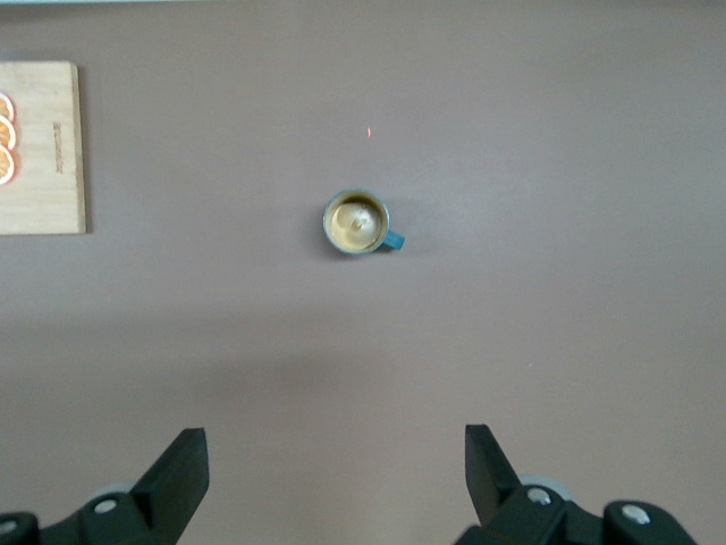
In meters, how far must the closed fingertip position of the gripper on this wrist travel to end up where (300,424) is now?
0.52

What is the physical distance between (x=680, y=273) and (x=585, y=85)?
0.997 ft

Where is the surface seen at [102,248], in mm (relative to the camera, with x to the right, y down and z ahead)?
(-384, -38, 635)

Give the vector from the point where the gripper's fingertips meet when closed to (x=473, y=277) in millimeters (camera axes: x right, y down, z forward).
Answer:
(167, -55, 473)

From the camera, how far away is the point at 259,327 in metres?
0.64

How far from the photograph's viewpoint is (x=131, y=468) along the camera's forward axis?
25.76 inches

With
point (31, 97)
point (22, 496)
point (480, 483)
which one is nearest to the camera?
point (480, 483)

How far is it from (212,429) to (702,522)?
29.44 inches

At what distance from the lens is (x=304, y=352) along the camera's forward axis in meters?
0.64

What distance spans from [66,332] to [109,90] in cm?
35.7

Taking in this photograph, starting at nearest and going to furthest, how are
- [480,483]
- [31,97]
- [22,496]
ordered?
[480,483] → [31,97] → [22,496]

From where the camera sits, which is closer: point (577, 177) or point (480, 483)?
point (480, 483)

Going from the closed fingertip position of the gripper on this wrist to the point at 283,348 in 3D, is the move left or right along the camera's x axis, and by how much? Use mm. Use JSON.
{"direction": "left", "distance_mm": 111}

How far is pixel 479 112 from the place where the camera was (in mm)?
622

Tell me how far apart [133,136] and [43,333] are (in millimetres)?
319

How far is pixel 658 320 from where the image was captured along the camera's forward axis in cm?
63.9

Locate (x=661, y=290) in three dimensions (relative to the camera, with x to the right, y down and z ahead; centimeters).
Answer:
(43.3, 2.3, 63.6)

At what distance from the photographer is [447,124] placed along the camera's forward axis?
62.3 centimetres

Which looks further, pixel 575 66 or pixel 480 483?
pixel 575 66

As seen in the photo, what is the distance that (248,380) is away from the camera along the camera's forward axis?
646mm

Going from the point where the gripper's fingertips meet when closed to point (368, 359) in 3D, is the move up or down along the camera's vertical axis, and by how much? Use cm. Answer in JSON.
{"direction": "down", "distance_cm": 6.5}

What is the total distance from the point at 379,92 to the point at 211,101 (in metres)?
0.24

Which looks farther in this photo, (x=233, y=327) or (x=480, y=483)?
(x=233, y=327)

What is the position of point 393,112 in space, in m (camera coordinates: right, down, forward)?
(0.039, -0.229, 0.623)

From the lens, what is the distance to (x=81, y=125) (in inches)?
24.56

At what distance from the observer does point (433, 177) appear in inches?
24.73

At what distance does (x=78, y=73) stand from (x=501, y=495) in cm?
75.8
